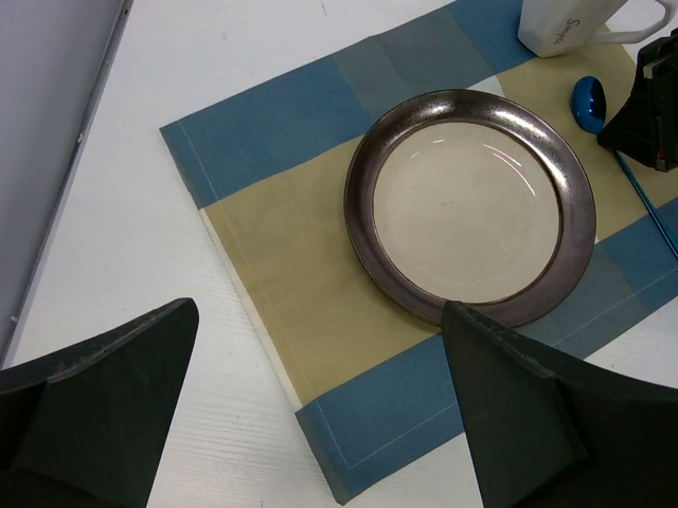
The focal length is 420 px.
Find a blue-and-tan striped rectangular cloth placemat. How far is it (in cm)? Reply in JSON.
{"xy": [262, 158], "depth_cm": 38.7}
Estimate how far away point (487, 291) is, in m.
0.360
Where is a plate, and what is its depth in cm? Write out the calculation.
Position in the image: (469, 209)
Edge pixels: (344, 206), (593, 209)
Size in pixels = sqrt((593 - 344)**2 + (209 - 206)**2) = 249 px
True size ~ 22.1 cm
Depth = focal length * true size / size in pixels = 420 * 22.1 / 249 = 37.3 cm
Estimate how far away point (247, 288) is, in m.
0.362
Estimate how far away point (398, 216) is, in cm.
37.1
